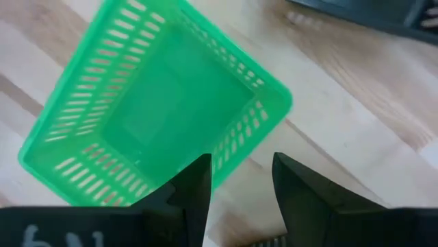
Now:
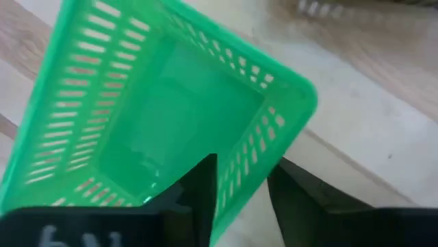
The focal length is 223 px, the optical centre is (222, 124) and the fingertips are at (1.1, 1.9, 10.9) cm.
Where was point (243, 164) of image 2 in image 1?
[231, 144]
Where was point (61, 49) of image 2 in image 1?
[97, 35]
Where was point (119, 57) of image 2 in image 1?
[137, 43]
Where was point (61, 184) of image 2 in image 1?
[72, 145]
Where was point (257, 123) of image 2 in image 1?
[245, 114]
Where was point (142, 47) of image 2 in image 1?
[155, 36]
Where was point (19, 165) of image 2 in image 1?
[44, 125]
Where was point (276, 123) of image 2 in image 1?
[260, 116]
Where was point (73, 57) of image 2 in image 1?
[104, 41]
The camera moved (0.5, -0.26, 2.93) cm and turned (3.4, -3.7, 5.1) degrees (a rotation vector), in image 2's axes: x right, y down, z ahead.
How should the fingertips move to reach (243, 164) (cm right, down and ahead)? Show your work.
Match in image 1: (231, 144)
Lens distortion: small
Corrected for the turn = (231, 144) rotated by (-3.4, 3.7, -5.1) degrees = (248, 156)
Shift in y = 156 - 164 = -8 px, too small to triangulate
Depth by eye ~ 12.2 cm
Right of the camera = (x - centre x) * depth / focal length = (243 - 222) * 12.2 / 223 = 1.1 cm
Down from the camera = (y - centre y) * depth / focal length = (164 - 124) * 12.2 / 223 = 2.2 cm
Offset = (right, down, depth) - fingertips = (1.1, 2.2, 12.2) - (1.1, 1.9, 10.9) = (0.0, 0.3, 1.3) cm
Would the fingertips close on that exact spot? maybe
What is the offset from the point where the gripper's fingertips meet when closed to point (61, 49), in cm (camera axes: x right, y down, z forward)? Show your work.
Match in image 1: (97, 35)
Lens distortion: small
Corrected for the turn = (97, 35) rotated by (-3.4, 3.7, -5.1) degrees = (111, 63)
Shift in x = 111 - 61 = 50 px
Pixels from centre = 111 - 222 = -111 px
Depth = (focal length * move right - pixels from centre * move ahead) / shift = (223 * 0.5 - (-111) * 2.93) / 50 = (111.5 - (-325.23)) / 50 = 436.73 / 50 = 8.7 cm
Right of the camera = (x - centre x) * depth / focal length = (61 - 222) * 8.7 / 223 = -6.3 cm
Down from the camera = (y - centre y) * depth / focal length = (49 - 124) * 8.7 / 223 = -2.9 cm
Offset = (right, down, depth) - fingertips = (-6.3, -2.9, 8.7) - (1.1, 1.9, 10.9) = (-7.4, -4.8, -2.2) cm
Would the fingertips close on that exact spot? no
